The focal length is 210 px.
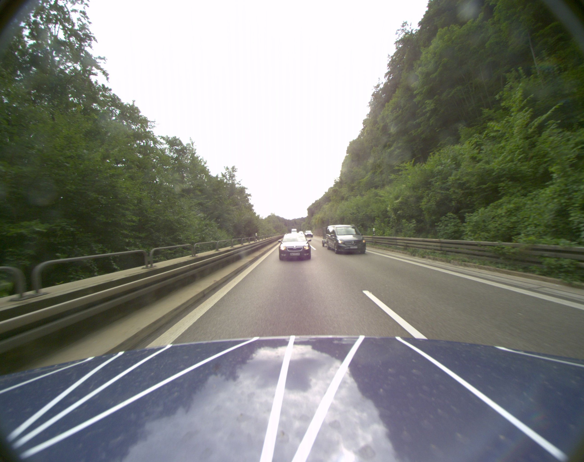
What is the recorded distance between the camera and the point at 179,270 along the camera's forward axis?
5.29m

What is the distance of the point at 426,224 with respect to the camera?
1279 centimetres

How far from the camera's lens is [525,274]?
5777mm

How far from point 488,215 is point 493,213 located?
205mm

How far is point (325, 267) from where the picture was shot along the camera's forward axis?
9.33 metres

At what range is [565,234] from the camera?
572 cm

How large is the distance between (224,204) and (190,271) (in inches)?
1274

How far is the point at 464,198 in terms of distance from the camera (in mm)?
10315

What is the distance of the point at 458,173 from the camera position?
1162cm

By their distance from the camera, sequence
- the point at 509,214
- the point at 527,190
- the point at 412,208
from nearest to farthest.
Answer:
the point at 509,214 < the point at 527,190 < the point at 412,208

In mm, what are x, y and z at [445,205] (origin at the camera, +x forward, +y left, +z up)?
(11520, -8557, 1545)

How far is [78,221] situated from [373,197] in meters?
25.5

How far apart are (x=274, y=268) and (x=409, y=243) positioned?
310 inches

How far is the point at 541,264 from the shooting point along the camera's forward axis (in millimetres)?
5451

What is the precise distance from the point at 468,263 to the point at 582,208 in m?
3.06

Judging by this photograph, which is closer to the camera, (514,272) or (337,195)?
(514,272)

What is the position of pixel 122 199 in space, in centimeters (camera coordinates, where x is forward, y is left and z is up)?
(938, 779, 153)

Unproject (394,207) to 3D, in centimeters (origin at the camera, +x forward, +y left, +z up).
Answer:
(1597, -786, 199)

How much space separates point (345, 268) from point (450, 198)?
7.42 meters

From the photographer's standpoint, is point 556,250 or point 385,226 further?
point 385,226

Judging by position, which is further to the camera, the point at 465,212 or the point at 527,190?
the point at 465,212

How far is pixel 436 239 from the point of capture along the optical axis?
38.0 ft

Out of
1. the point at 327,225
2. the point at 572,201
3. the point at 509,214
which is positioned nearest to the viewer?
the point at 572,201
